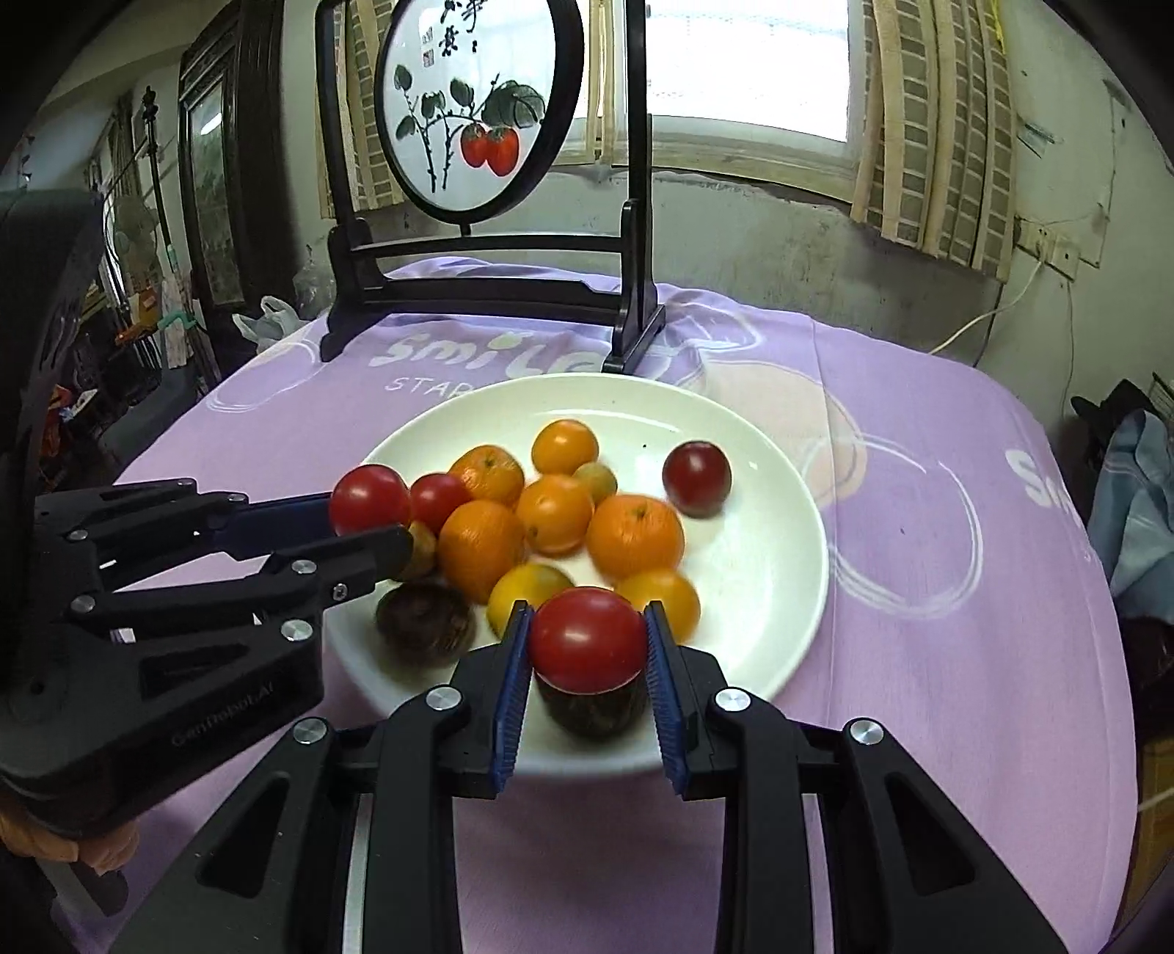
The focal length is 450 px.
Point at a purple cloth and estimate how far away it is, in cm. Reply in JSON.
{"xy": [968, 627], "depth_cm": 17.6}
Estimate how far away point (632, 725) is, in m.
0.15
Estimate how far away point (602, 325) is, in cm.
38.4
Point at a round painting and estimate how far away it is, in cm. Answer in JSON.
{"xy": [475, 140], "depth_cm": 28.6}
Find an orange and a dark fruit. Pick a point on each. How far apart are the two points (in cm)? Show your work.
Orange: pixel (483, 538), depth ≈ 18.9 cm
Dark fruit: pixel (695, 475), depth ≈ 23.1 cm
Offset across the image ≈ 10.4 cm
Depth offset = 23.1 - 18.9 = 4.2 cm
Total distance = √(offset across the image² + depth offset²) = √(10.4² + 4.2²) = 11.2 cm
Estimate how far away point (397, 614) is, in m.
0.18
